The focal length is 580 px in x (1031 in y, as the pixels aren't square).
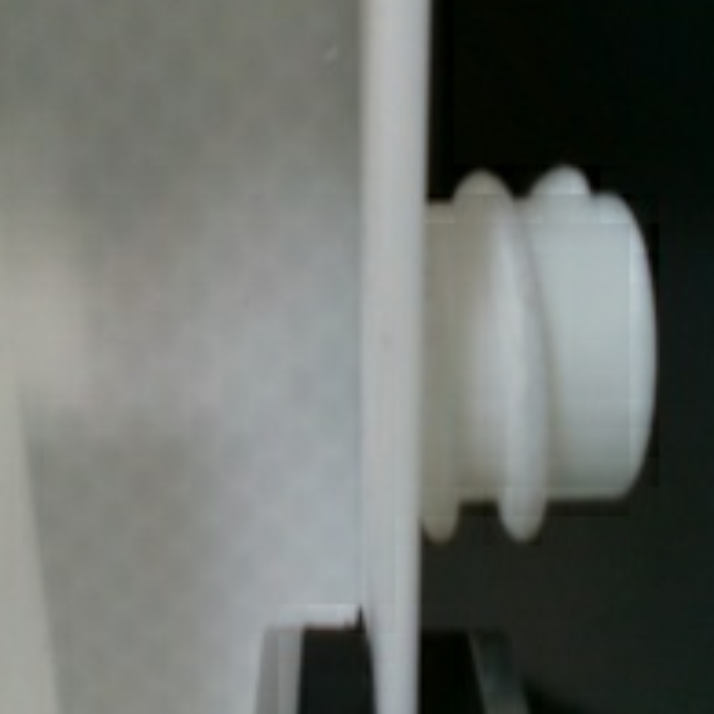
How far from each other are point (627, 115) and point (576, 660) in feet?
0.19

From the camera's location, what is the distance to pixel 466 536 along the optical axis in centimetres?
10.9

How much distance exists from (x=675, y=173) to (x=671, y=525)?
37mm

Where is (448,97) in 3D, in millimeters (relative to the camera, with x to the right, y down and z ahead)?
(15, -23, 93)

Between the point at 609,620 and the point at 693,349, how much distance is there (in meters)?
0.03

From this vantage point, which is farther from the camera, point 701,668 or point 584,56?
point 701,668

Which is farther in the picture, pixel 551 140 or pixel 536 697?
pixel 536 697

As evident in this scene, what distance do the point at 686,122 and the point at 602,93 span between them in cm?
1.4

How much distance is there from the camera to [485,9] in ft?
0.30

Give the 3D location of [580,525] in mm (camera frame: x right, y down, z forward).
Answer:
(41, 18, 108)

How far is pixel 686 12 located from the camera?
91 mm

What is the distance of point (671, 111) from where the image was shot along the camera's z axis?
3.71 inches

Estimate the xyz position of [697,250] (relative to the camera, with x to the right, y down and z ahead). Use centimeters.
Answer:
(5.7, -1.0, 9.8)

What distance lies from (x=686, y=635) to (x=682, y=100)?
57 mm

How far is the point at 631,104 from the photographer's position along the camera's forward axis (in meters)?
0.09

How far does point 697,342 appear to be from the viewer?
0.333 feet

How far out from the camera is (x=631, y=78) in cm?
9.3

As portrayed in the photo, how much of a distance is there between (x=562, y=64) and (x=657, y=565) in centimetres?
5.6

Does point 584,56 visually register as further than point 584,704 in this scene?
No

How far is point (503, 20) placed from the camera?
91mm

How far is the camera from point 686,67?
93mm
